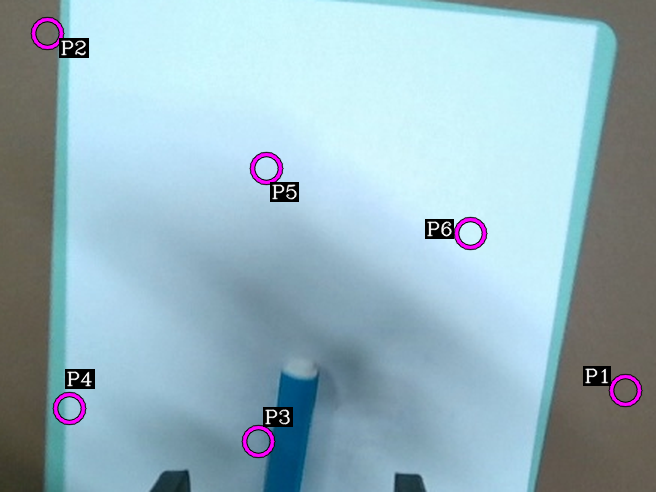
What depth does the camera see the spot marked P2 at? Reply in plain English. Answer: About 9.6 inches.
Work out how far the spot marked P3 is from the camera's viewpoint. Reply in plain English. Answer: Maybe 10.0 inches.
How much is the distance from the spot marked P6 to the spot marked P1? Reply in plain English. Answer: Approximately 3.9 inches.
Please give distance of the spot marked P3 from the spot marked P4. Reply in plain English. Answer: Around 3.4 inches.
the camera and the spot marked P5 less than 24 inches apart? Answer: Yes
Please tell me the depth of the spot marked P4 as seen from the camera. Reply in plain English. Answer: Depth: 10.1 inches.
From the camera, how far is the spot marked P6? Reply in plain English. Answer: I'd estimate 9.7 inches.
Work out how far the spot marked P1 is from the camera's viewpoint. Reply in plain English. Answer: Close to 9.9 inches.
